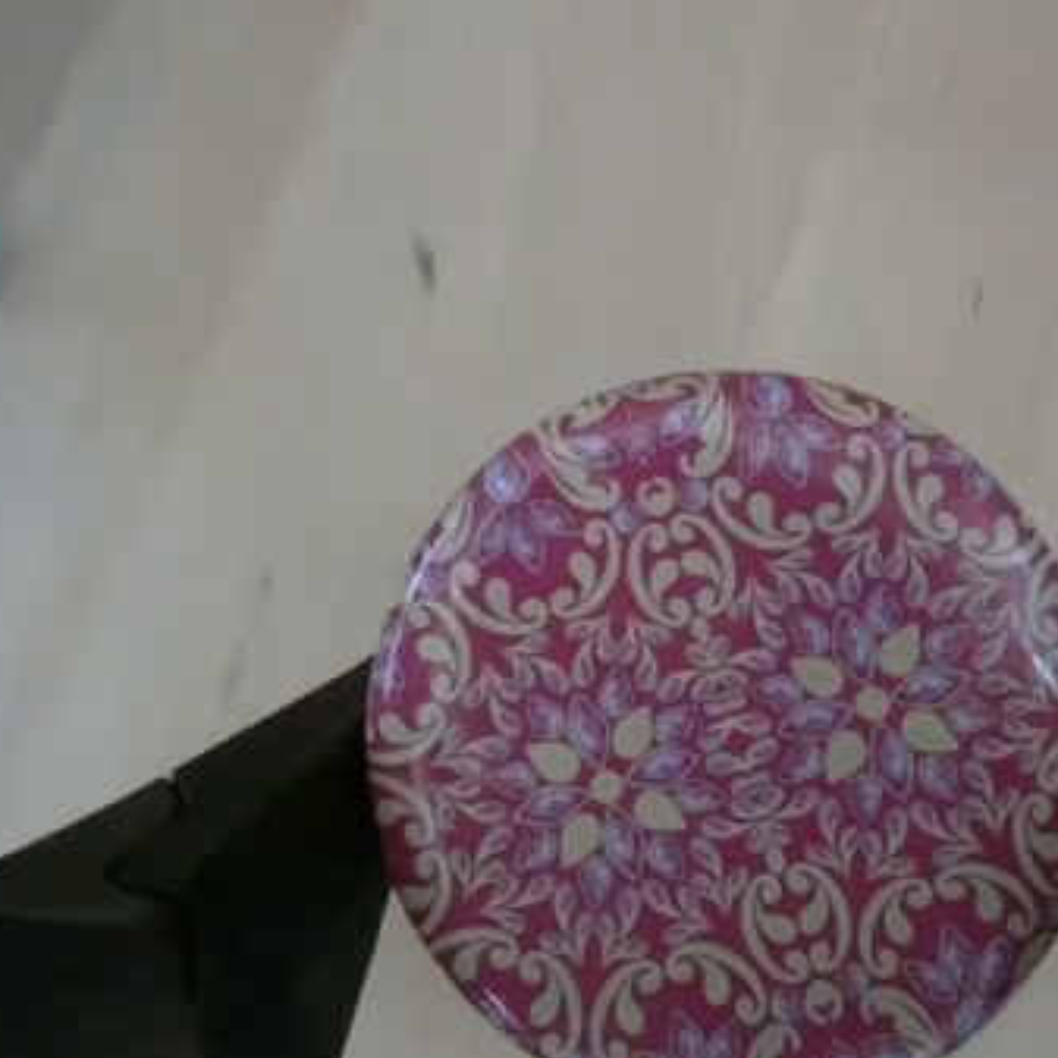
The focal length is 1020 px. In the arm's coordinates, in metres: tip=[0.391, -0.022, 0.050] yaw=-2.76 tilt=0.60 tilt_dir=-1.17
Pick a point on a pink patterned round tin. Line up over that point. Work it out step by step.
Pink patterned round tin: at (742, 739)
Where the gripper would land: (709, 703)
Offset right in the picture ~ 0.001 m
Offset up in the picture ~ -0.006 m
Picture right, in the arm's axes = (cos(yaw), sin(yaw)) = (cos(-2.76), sin(-2.76)) = (-0.928, -0.372)
Picture up, in the arm's axes = (-sin(yaw), cos(yaw)) = (0.372, -0.928)
Move = offset right * picture right + offset up * picture up = 0.001 * (-0.928, -0.372) + (-0.006) * (0.372, -0.928) = (-0.003, 0.005) m
Goal = tip + move = (0.391, -0.022) + (-0.003, 0.005) = (0.388, -0.017) m
Length of the move = sqrt((-0.003)**2 + 0.005**2) = 0.006 m
Lined up before moving (within 0.02 m)? 0.006 < 0.02, so yes
